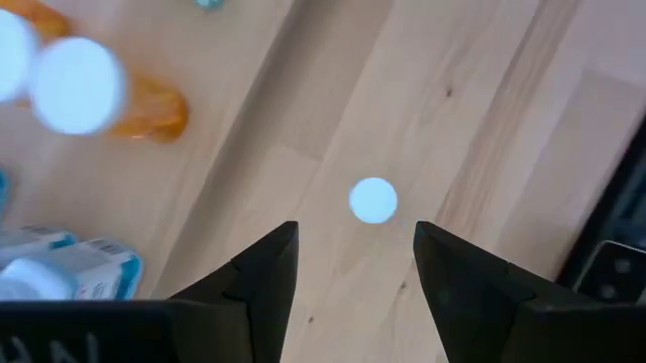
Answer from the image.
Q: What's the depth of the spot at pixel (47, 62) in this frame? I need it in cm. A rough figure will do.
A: ~15 centimeters
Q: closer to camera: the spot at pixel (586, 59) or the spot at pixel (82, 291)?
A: the spot at pixel (82, 291)
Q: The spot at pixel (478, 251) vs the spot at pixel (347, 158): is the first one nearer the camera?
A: yep
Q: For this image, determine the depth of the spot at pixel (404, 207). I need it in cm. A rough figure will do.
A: ~24 centimeters
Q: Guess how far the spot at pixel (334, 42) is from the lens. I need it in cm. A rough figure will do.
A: ~25 centimeters
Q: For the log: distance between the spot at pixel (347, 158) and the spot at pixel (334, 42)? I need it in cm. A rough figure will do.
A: ~9 centimeters
